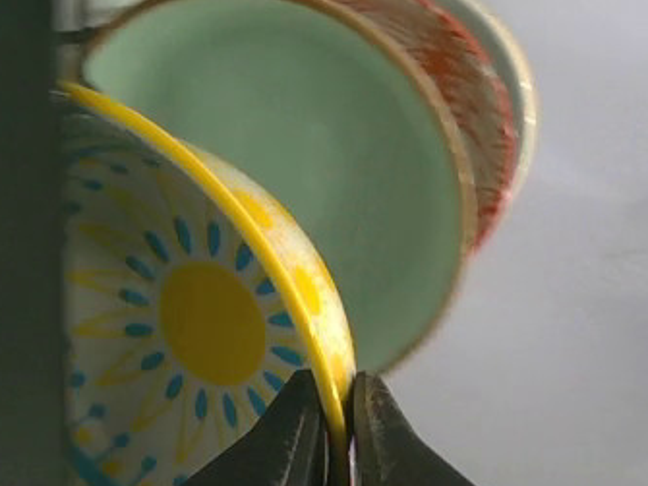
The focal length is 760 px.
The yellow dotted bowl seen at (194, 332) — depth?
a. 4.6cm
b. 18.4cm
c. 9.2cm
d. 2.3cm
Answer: b
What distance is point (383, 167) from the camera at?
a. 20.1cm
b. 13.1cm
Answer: a
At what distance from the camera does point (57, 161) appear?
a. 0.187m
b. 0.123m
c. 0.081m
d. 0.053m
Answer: b
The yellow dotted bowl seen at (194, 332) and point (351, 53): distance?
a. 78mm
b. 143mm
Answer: a
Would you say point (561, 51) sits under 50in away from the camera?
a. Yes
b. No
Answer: a
